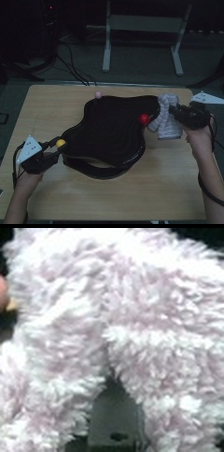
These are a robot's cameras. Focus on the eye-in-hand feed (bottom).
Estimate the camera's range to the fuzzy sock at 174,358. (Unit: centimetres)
9.2 centimetres
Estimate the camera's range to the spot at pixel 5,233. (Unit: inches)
64.9 inches
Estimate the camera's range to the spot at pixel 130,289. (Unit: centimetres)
9.9 centimetres
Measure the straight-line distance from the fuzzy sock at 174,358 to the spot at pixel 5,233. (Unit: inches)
64.8 inches
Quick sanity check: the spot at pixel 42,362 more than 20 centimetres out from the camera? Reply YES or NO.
NO
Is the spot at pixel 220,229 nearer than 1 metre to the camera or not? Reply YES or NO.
NO
